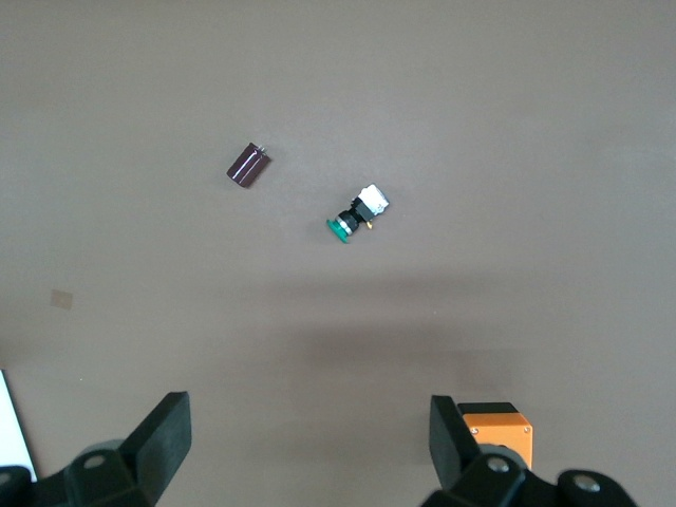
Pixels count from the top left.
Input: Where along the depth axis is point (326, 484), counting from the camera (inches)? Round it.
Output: 23 in.
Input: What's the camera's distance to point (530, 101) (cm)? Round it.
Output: 52 cm.
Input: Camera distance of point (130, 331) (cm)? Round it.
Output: 56 cm.
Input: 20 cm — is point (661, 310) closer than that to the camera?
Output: Nope.
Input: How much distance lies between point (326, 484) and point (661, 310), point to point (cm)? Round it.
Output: 52 cm.
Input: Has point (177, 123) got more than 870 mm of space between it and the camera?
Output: Nope.
